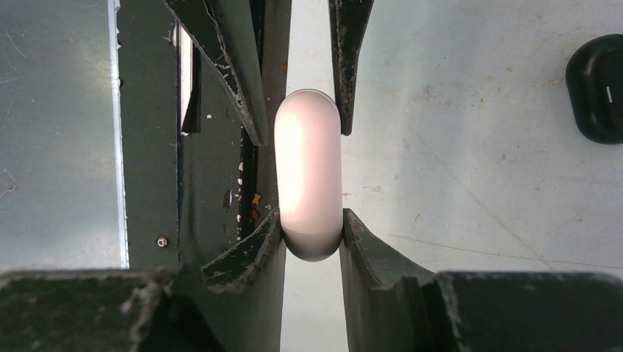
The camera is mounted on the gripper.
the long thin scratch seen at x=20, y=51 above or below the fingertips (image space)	above
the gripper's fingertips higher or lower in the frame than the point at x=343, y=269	higher
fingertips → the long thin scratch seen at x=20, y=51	34.1 centimetres
